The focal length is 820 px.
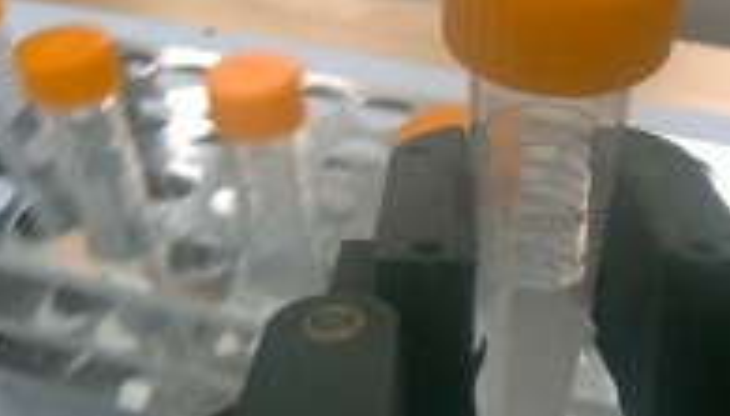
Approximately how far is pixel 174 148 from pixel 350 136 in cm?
5.1

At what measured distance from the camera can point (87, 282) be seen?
0.217 meters

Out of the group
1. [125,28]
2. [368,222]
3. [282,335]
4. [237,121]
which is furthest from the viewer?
[125,28]

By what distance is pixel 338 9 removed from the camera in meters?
0.500

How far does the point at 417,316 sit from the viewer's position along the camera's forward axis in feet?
0.252

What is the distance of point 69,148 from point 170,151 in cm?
5.0

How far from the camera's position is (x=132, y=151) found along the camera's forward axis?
0.207 metres

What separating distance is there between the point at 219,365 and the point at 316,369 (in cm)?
16.7

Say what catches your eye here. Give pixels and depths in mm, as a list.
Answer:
- metal tube rack (58, 271): 218 mm

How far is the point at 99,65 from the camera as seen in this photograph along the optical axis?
0.614 feet

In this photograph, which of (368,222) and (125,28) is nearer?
(368,222)

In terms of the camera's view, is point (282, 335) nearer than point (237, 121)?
Yes

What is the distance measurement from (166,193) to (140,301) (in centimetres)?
3.5

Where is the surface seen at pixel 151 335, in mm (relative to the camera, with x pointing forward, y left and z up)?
(232, 57, -35)

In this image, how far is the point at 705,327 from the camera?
0.073 m

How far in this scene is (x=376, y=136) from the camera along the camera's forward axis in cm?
24.7

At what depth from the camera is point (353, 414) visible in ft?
0.202

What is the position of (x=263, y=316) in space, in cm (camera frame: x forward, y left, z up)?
(20.1, 2.3, -2.6)
